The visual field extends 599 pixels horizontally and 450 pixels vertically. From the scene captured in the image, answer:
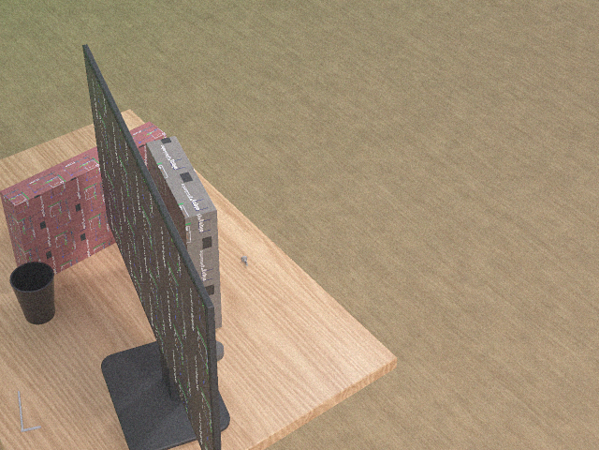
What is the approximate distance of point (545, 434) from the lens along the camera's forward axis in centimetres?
262.7

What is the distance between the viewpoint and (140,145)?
184.1cm

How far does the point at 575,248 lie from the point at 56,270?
6.108ft

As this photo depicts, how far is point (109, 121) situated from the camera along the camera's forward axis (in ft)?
4.791

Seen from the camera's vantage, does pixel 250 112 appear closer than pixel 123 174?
No

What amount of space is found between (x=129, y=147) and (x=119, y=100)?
7.944ft

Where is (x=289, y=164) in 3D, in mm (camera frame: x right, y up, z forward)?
(-34, 209, 3446)

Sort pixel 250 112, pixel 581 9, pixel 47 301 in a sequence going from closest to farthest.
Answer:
pixel 47 301 → pixel 250 112 → pixel 581 9

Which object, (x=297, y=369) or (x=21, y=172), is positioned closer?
(x=297, y=369)

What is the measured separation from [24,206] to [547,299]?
70.19 inches

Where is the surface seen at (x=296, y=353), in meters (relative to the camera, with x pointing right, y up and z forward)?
(-0.006, -0.225, 1.736)

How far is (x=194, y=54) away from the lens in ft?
12.949

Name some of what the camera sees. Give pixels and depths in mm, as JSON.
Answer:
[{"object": "cup", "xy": [32, 300], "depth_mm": 1718}]

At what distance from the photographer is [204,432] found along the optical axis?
1.353 meters

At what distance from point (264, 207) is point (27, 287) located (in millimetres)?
1553

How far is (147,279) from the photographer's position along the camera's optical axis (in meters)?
1.494

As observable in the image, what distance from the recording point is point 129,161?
4.515 feet

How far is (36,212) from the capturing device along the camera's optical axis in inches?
68.85
